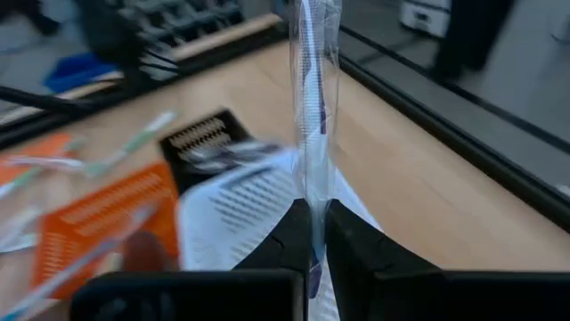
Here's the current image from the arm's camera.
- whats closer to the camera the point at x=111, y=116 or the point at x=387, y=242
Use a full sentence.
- In the depth comparison of the point at x=111, y=116 and the point at x=387, y=242, the closer one is the point at x=387, y=242.
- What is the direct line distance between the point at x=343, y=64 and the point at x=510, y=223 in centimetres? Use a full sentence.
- The direct distance between the point at x=343, y=64 and the point at x=510, y=223 works out to 36.1 centimeters.
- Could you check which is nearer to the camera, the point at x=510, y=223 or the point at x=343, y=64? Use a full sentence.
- Comparing how far the point at x=510, y=223 and the point at x=343, y=64 are from the camera, the nearer is the point at x=510, y=223.
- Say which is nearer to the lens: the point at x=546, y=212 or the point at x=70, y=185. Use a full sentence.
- Comparing the point at x=546, y=212 with the point at x=70, y=185, the nearer to the camera is the point at x=546, y=212.
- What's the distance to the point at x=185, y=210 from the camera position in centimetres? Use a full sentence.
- Measured from the camera, the point at x=185, y=210 is 26.1 centimeters away.
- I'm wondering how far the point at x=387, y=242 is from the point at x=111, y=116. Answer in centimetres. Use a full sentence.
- The estimated distance from the point at x=387, y=242 to the point at x=111, y=116 is 63.8 centimeters.
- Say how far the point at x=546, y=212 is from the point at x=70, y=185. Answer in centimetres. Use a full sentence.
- The Euclidean distance from the point at x=546, y=212 to the point at x=70, y=185 measures 61.7 centimeters.
